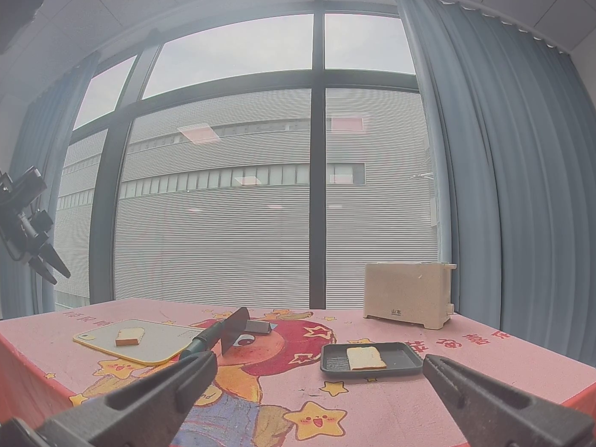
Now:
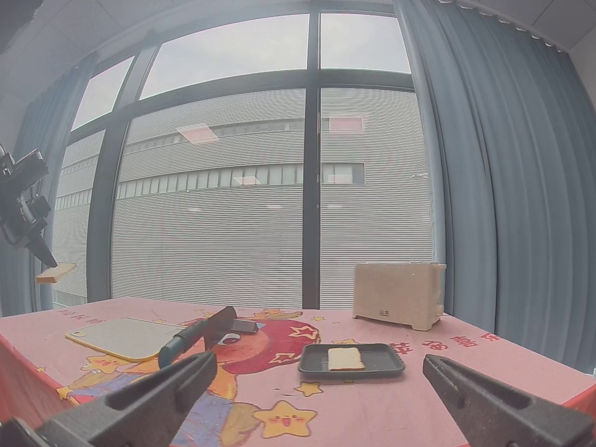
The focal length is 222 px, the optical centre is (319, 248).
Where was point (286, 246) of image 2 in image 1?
[289, 247]
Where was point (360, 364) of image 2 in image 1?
[381, 363]
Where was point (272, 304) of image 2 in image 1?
[279, 304]
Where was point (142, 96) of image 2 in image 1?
[144, 96]
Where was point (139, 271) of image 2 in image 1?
[141, 272]
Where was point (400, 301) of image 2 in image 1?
[412, 300]
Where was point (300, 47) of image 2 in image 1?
[302, 47]
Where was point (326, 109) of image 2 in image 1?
[329, 109]
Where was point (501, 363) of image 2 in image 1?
[514, 358]
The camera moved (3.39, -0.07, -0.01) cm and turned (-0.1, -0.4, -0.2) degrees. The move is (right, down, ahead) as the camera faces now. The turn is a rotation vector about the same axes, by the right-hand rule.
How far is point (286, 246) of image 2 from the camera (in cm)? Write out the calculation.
Same point in image 1: (289, 247)
Lens distortion: small
Corrected for the turn = (289, 247) rotated by (0.1, 0.4, 0.2) degrees = (291, 247)
Disparity in x = 291 - 286 = 5 px, too small to triangulate
Depth by eye ≈ 108.6 cm
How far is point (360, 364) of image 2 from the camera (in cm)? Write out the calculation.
Same point in image 1: (381, 363)
Lens distortion: too large to triangulate
Depth by eye ≈ 30.1 cm
